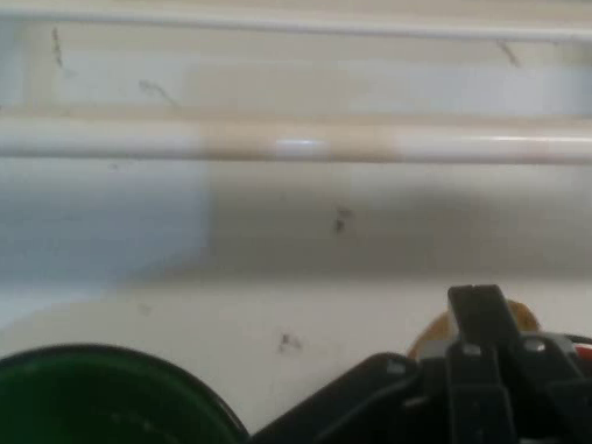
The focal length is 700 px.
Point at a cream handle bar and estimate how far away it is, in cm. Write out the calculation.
Pixel: (125, 131)
Opposite edges: (349, 122), (349, 161)
Size in the image = 161 - 122 = 39 px
Physical size ≈ 1.5 cm
Distance from the camera = focal length · physical size / size in the image = 700 · 1.5 / 39 = 26.9 cm
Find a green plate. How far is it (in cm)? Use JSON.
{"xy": [74, 416], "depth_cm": 28.2}
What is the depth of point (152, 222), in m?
0.365
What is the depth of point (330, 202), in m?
0.383
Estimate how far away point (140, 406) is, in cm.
27.7
